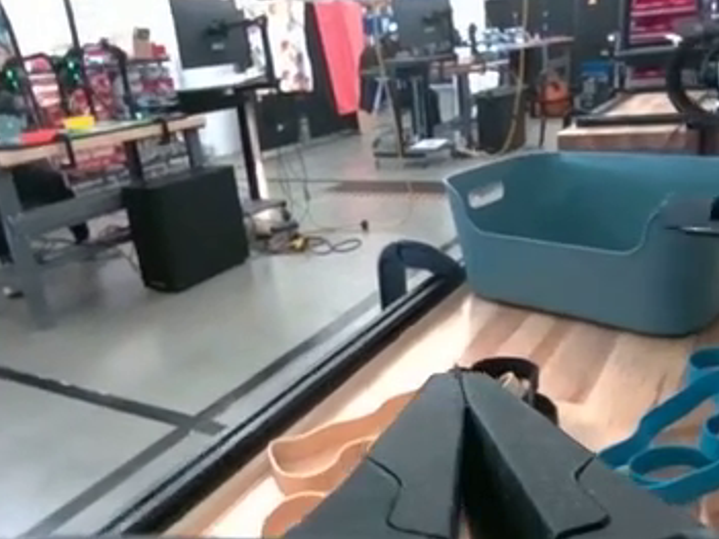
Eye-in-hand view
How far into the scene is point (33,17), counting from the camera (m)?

Maybe 4.38 m.

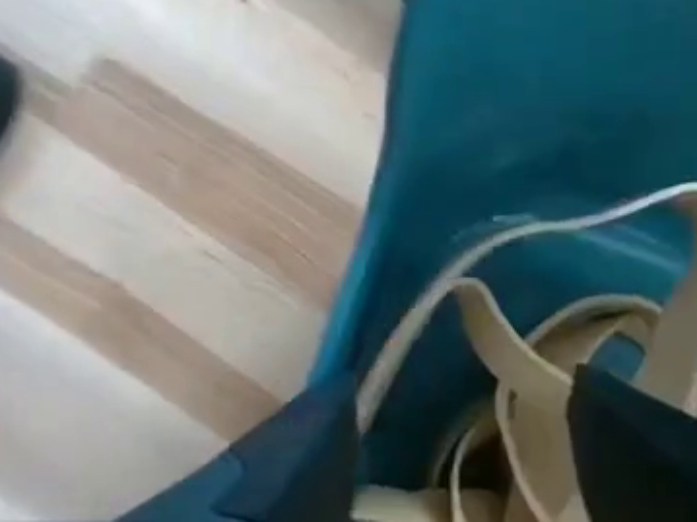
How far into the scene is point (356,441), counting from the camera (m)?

Maybe 0.10 m.

